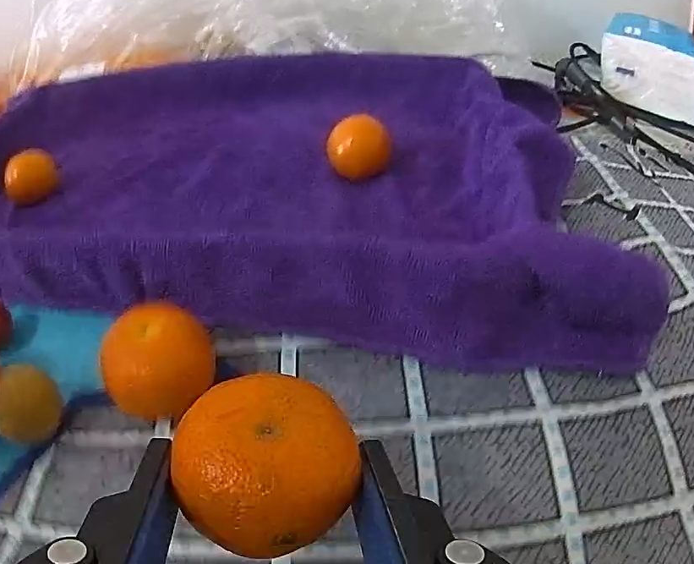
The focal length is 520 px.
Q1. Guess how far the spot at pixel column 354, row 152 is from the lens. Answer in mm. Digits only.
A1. 247

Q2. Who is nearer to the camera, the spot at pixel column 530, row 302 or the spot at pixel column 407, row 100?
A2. spot at pixel column 530, row 302

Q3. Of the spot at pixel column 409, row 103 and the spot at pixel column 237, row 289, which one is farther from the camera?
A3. spot at pixel column 409, row 103

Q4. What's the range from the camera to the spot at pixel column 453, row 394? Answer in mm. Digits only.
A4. 169

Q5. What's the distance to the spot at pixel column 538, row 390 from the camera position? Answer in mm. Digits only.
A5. 167

